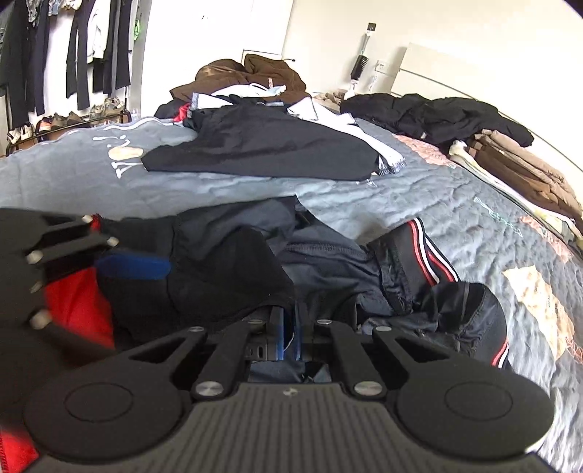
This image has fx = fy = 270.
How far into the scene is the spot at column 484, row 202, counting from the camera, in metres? About 0.589 metres from the camera.
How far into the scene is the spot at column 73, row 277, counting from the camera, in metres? About 0.178 metres from the camera.
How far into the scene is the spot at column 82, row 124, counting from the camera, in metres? About 1.356 metres from the camera.
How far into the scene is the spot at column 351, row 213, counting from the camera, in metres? About 0.367 metres from the camera.
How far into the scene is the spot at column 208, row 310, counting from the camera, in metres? About 0.168 metres from the camera.
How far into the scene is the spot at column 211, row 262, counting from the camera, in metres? About 0.222 metres from the camera.
